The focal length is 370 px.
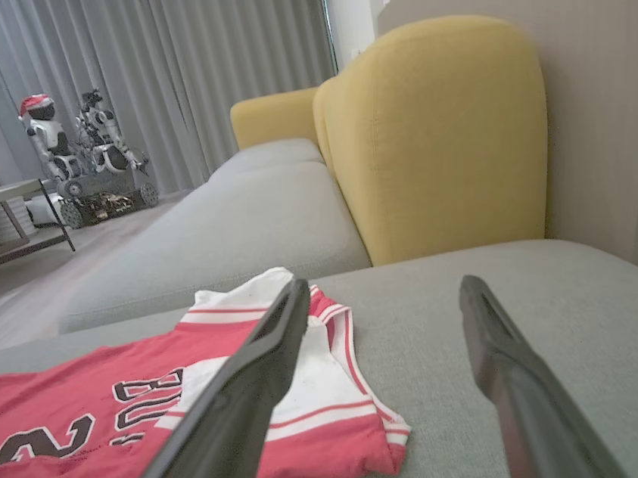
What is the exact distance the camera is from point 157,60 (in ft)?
11.453

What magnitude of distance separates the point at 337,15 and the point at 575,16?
2612 millimetres

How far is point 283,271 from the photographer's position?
49.4cm

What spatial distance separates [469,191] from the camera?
0.567 metres

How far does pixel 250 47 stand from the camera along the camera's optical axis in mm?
3475

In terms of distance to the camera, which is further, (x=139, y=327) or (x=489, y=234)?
(x=489, y=234)

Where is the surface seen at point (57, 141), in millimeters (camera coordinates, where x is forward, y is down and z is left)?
(3391, -785, 2102)

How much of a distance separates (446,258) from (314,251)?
0.274 m

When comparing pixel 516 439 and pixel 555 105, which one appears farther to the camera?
pixel 555 105

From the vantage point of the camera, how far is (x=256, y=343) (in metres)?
0.089

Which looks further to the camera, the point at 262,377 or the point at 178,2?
the point at 178,2

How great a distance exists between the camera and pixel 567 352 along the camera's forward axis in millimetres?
266

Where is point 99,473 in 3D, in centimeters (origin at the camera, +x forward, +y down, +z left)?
(26.3, 15.9, 14.7)

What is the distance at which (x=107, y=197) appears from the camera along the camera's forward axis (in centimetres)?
322.8

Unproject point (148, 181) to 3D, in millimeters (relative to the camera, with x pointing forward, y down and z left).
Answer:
(3435, -482, 1416)

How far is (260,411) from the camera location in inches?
3.10

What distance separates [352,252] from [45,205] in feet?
11.385

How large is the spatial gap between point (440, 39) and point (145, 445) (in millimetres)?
579

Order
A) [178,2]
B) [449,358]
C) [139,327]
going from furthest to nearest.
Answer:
1. [178,2]
2. [139,327]
3. [449,358]

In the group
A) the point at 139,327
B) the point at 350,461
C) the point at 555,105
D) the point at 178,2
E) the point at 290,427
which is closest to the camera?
the point at 350,461

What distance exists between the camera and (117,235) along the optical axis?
8.677 feet

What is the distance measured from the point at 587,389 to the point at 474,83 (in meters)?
0.443

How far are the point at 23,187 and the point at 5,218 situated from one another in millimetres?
1271
